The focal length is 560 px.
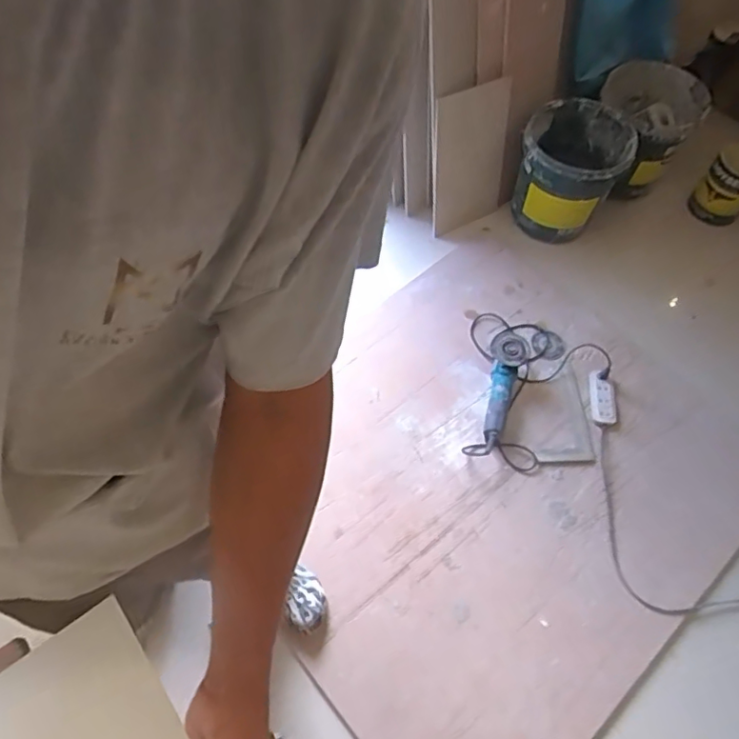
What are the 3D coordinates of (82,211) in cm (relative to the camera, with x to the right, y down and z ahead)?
(-10.6, -5.8, 20.8)

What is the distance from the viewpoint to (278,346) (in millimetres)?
328

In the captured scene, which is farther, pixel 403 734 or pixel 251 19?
pixel 403 734

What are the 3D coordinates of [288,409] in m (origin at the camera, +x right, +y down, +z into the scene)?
(-0.058, 0.029, 0.402)

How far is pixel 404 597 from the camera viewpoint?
4.160 ft

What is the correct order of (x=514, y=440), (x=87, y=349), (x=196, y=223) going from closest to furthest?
(x=196, y=223) < (x=87, y=349) < (x=514, y=440)

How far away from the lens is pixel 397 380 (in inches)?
59.85

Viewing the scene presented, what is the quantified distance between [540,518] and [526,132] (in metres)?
1.055

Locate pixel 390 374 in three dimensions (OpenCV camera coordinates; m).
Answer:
(0.059, 0.014, 1.536)

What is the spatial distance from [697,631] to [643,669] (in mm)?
168

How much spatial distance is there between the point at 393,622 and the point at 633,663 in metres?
0.515

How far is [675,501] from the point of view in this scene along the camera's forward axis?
4.523 feet

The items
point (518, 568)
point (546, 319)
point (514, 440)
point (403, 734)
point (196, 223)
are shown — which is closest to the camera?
point (196, 223)

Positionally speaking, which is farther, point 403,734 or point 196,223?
point 403,734

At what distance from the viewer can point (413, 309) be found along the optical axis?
5.506ft

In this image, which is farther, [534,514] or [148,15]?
[534,514]

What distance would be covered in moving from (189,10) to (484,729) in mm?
1328

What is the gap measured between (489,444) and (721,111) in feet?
4.588

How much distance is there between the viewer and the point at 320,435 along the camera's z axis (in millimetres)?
416

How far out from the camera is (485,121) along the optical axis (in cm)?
165.8

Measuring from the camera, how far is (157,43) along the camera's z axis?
7.21 inches

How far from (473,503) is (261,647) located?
1.005 metres

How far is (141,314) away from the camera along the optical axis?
0.898ft
